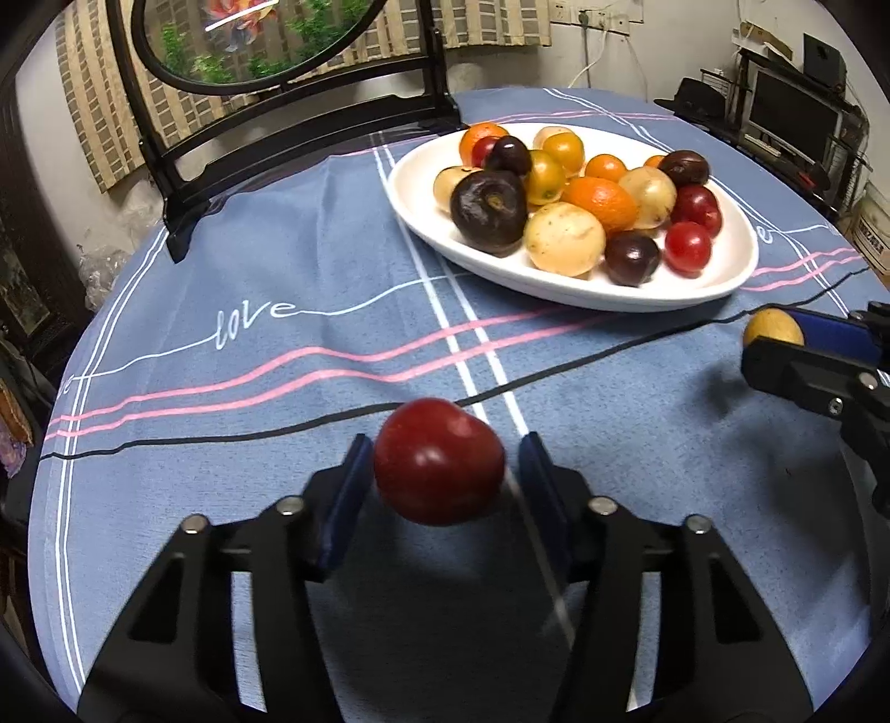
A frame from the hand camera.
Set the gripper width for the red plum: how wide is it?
Just about 4.0 cm.
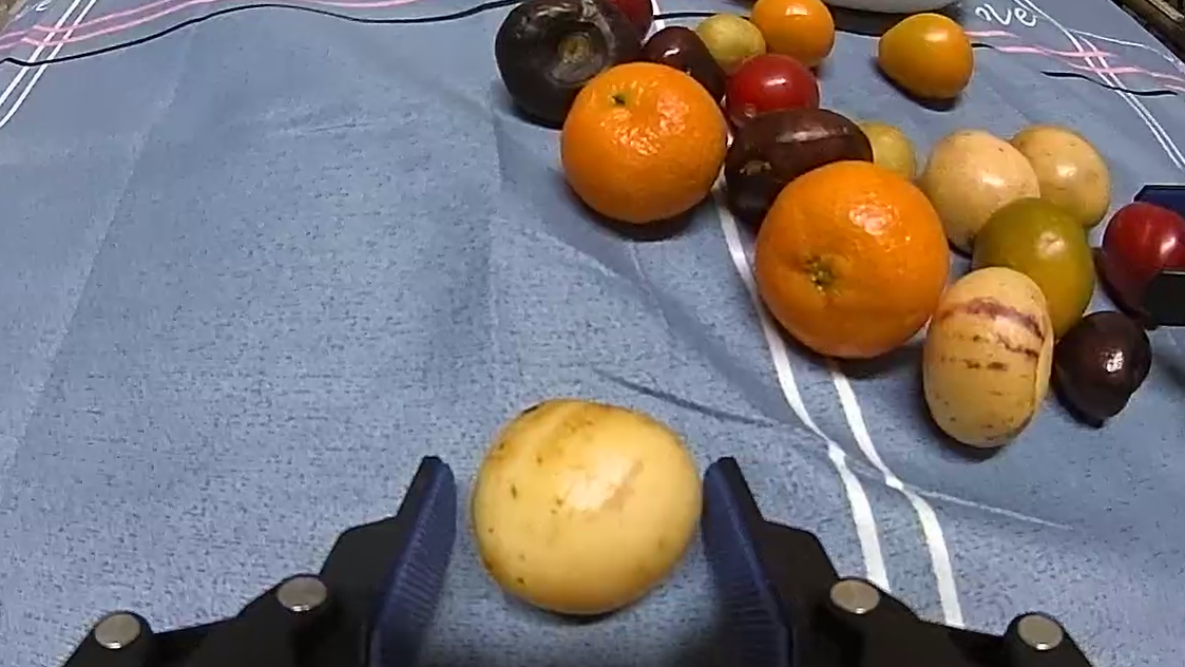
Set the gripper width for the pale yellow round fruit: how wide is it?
Just about 3.7 cm.
